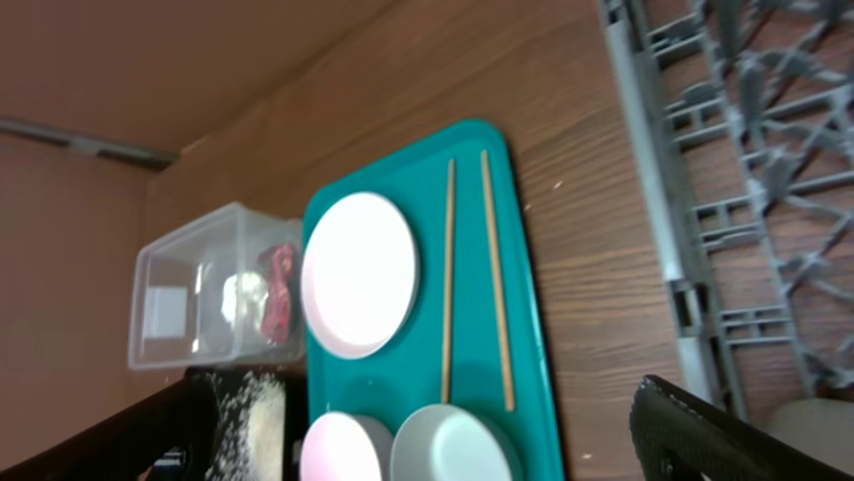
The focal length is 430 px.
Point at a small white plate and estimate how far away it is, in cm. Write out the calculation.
Location: (360, 262)
Edges: (359, 193), (359, 357)
Size in pixels = 357 − 193 = 164 px
Real size ≈ 18.4 cm
Depth = focal length × real size ÷ size in pixels = 430 × 18.4 ÷ 164 = 48.2 cm
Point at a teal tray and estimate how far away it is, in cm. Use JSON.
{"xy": [378, 386], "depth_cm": 46.8}
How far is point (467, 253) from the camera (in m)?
0.423
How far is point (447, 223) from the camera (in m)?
0.439
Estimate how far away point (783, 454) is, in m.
0.061
